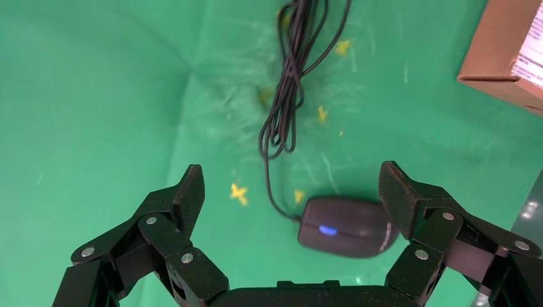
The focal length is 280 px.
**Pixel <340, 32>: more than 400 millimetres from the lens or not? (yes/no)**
no

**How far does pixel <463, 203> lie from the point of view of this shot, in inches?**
13.1

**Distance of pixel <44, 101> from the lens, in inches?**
7.0

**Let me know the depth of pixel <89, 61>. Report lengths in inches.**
7.1

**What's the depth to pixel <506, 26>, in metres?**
0.243

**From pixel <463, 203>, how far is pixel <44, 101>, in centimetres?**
41.6

